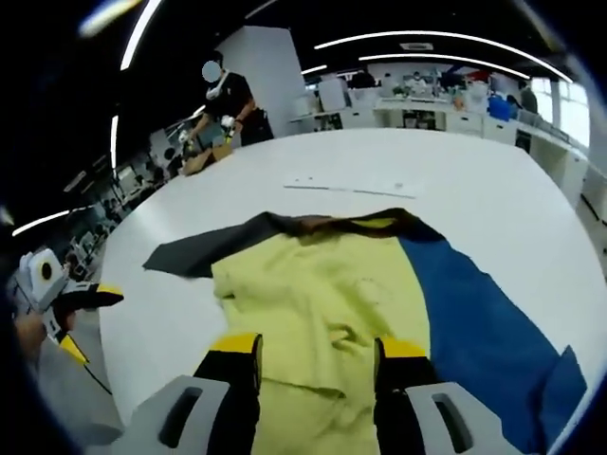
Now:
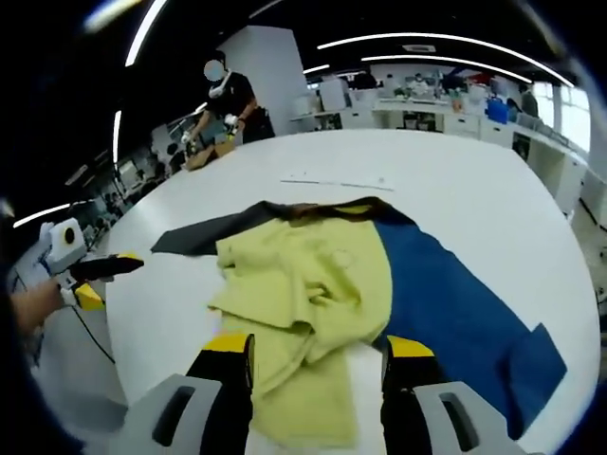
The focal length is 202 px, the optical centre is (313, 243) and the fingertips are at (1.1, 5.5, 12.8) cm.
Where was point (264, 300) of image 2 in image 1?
[274, 351]
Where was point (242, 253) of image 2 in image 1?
[242, 282]
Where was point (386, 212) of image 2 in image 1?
[413, 227]
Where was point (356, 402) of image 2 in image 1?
out of view
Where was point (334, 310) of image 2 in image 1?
[363, 357]
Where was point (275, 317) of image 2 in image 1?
[292, 372]
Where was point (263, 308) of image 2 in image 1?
[275, 358]
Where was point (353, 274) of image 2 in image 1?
[383, 309]
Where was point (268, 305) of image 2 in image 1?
[282, 355]
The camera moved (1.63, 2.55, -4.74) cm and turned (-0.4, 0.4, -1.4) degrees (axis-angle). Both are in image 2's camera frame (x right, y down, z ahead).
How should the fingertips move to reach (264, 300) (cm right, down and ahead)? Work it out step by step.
In image 1: (274, 351)
Lens distortion: too large to triangulate
Depth by eye ≈ 19.3 cm
Right of the camera ≈ -5.0 cm
Down from the camera ≈ 5.8 cm
Offset = (right, down, depth) − fingertips = (-5.0, 5.8, 19.3) − (1.1, 5.5, 12.8) = (-6.1, 0.3, 6.5) cm
Is that point where the fingertips would close? no
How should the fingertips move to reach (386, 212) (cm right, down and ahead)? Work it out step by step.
In image 1: (413, 227)
Lens distortion: too large to triangulate
Depth by eye ≈ 27.4 cm
Right of the camera ≈ 10.5 cm
Down from the camera ≈ -4.4 cm
Offset = (right, down, depth) − fingertips = (10.5, -4.4, 27.4) − (1.1, 5.5, 12.8) = (9.4, -9.9, 14.6) cm
Is that point where the fingertips would close? no
